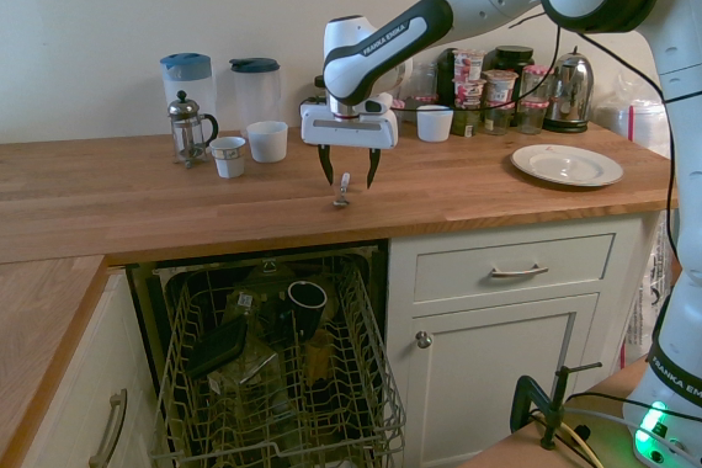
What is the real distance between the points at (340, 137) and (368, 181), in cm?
11.4
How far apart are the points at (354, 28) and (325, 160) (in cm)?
28.8
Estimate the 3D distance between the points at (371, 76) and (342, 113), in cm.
18.4
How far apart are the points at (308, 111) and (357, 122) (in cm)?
10.4
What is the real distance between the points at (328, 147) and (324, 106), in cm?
8.7
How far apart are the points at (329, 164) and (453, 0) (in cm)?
46.1
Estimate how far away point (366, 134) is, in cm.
99.4
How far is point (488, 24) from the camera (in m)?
0.706
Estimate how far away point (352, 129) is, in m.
0.997
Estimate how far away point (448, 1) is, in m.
0.695
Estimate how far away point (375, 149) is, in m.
1.011
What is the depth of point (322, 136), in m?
1.023
